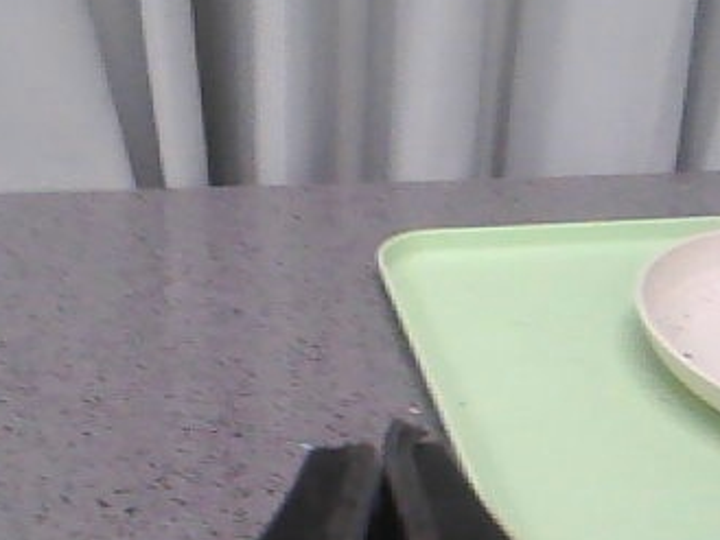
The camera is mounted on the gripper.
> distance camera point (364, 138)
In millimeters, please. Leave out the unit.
686
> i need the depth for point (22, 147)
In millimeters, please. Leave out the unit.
618
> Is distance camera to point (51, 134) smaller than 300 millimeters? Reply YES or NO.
NO.
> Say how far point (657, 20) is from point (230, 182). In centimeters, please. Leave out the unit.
28.0
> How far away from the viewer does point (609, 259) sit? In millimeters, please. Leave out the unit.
563
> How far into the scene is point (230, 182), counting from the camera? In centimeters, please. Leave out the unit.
67.3
